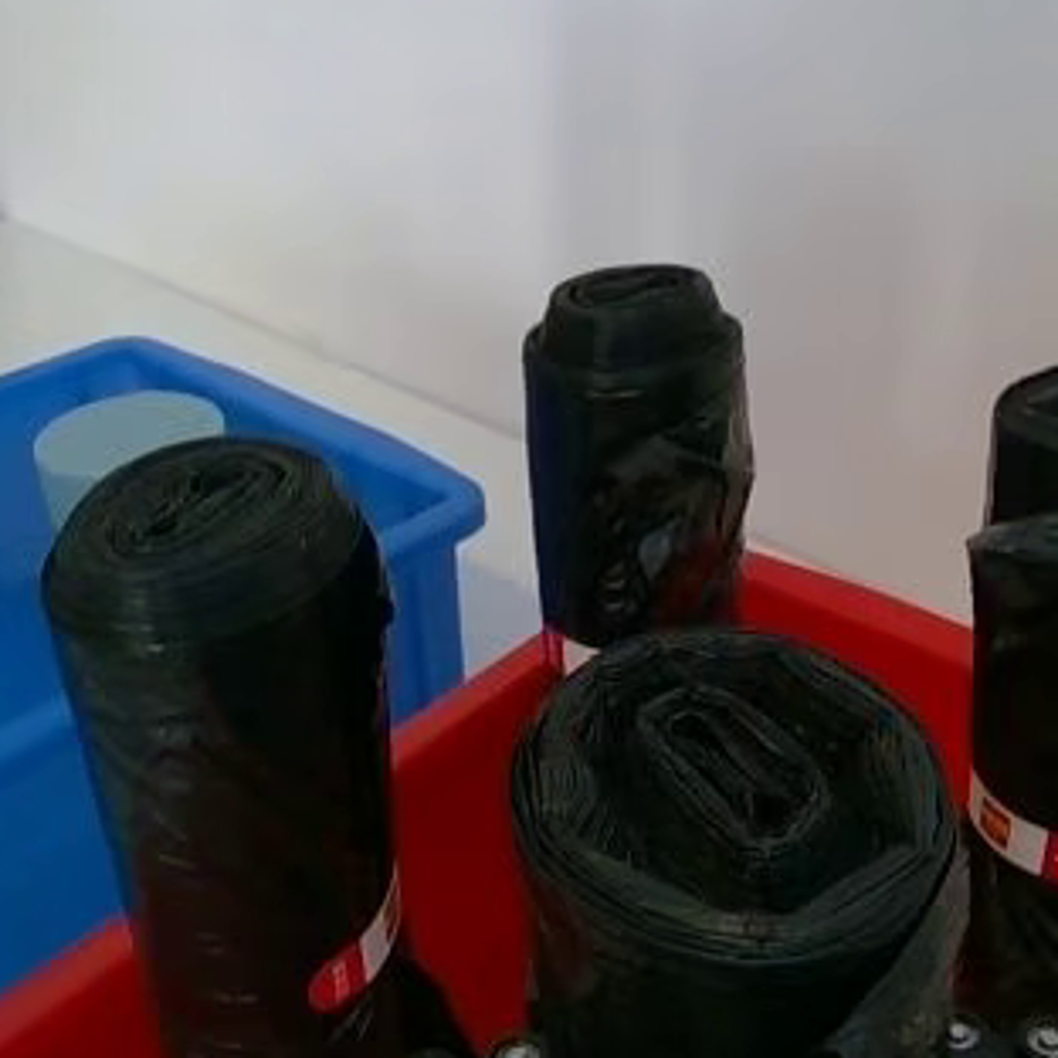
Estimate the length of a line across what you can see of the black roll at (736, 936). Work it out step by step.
True size: about 3.9 cm
Opposite edges: (538, 960), (963, 909)
Apparent size = sqrt((963 - 538)^2 + (960 - 909)^2) = 428 px
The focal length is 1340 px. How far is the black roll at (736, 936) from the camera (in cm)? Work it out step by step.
Depth = focal length * true size / apparent size = 1340 * 3.9 / 428 = 12.2 cm
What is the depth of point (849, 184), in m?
0.389
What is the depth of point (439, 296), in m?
0.532
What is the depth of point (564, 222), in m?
0.470
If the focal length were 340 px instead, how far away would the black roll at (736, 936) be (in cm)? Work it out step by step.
Depth = focal length * true size / apparent size = 340 * 3.9 / 428 = 3.1 cm
